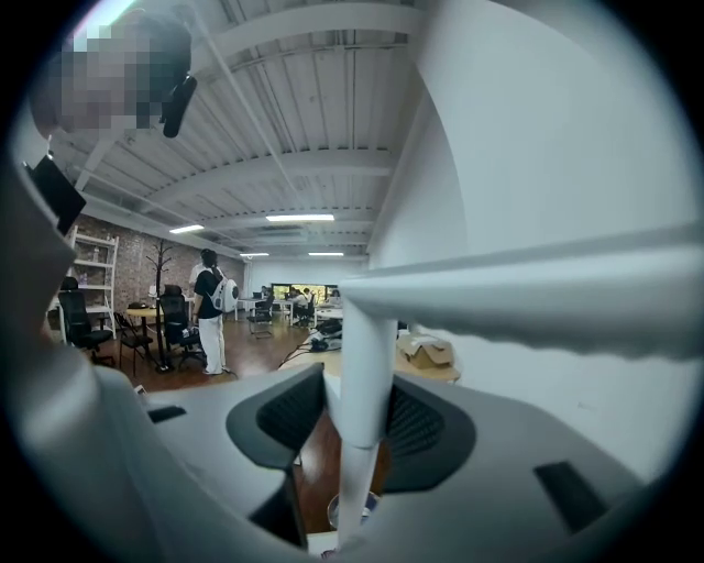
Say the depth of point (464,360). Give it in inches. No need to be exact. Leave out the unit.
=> 29
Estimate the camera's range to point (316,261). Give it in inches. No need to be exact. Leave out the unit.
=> 191
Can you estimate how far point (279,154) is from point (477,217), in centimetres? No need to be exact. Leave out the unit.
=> 248
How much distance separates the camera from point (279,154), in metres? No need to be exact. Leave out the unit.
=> 1.83
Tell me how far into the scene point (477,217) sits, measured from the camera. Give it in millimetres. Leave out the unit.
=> 397
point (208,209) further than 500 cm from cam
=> No
